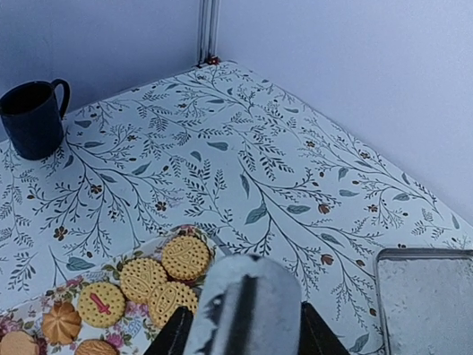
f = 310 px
Which side of the dark mug do I nudge, right or left, so it ends up farther from the middle of the image?
Answer: right
Pushed sideways the long way to the frame's border, which border does the metal tray at (394, 255) hit, left or right?
Answer: left
Which half of the picture would contain the dark mug, left or right, after a flip that keeps the left and right edges where they are?
Answer: left
